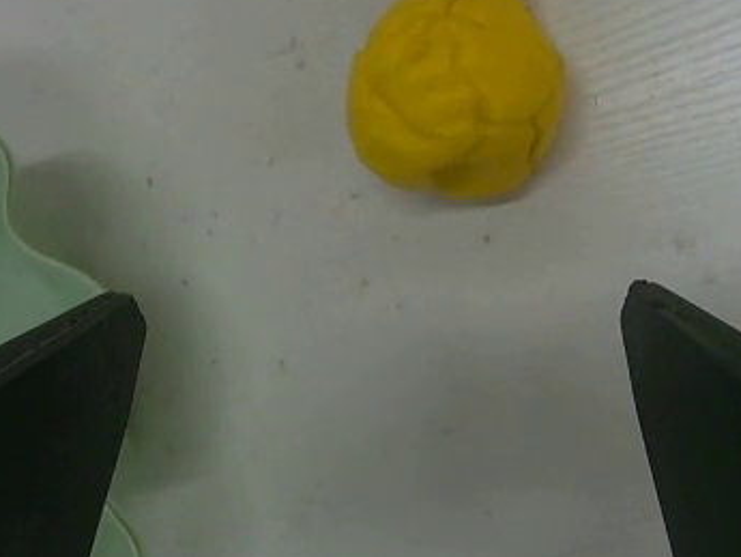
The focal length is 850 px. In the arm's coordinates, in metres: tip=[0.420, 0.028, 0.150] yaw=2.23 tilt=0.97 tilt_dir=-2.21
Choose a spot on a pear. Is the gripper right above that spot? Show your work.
Pear: pixel (458, 87)
Going straight down, the gripper lands at: (538, 277)
Offset right in the picture ≈ -0.005 m
Offset up in the picture ≈ 0.051 m
Picture right, in the arm's axes = (cos(yaw), sin(yaw)) = (cos(2.23), sin(2.23)) = (-0.612, 0.790)
Picture up, in the arm's axes = (-sin(yaw), cos(yaw)) = (-0.790, -0.612)
Move = offset right × picture right + offset up × picture up = -0.005 × (-0.612, 0.790) + 0.051 × (-0.790, -0.612) = (-0.037, -0.035) m
Goal = tip + move = (0.420, 0.028) + (-0.037, -0.035) = (0.383, -0.007) m
Length of the move = √((-0.037)² + (-0.035)²) = 0.051 m
Lined up (within 0.02 m)? 0.051 ≥ 0.02, so no
